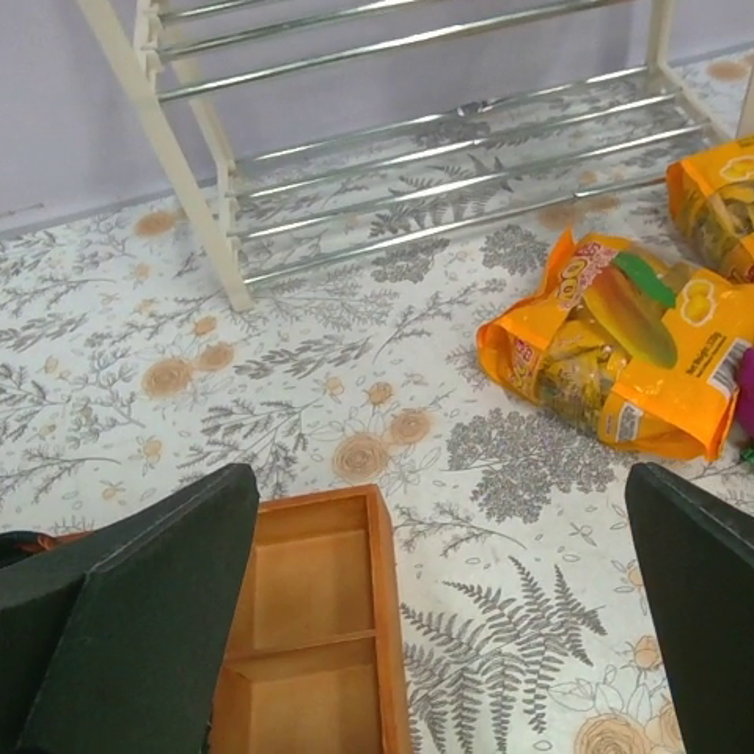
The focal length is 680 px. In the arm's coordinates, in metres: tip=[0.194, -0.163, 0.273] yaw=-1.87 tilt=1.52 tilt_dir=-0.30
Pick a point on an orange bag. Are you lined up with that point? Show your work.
Orange bag: at (616, 349)
Where the gripper would land if lowered vertically: (497, 716)
Error right in the picture ≈ 0.084 m
Error up in the picture ≈ 0.196 m
Picture right, in the arm's axes = (cos(yaw), sin(yaw)) = (cos(-1.87), sin(-1.87)) = (-0.295, -0.956)
Picture up, in the arm's axes = (-sin(yaw), cos(yaw)) = (0.956, -0.295)
Move = error right × picture right + error up × picture up = 0.084 × (-0.295, -0.956) + 0.196 × (0.956, -0.295) = (0.163, -0.138) m
New position = tip + move = (0.194, -0.163) + (0.163, -0.138) = (0.357, -0.301) m
Length of the move = √(0.163² + (-0.138)²) = 0.214 m
Lined up (within 0.02 m)? 0.214 ≥ 0.02, so no
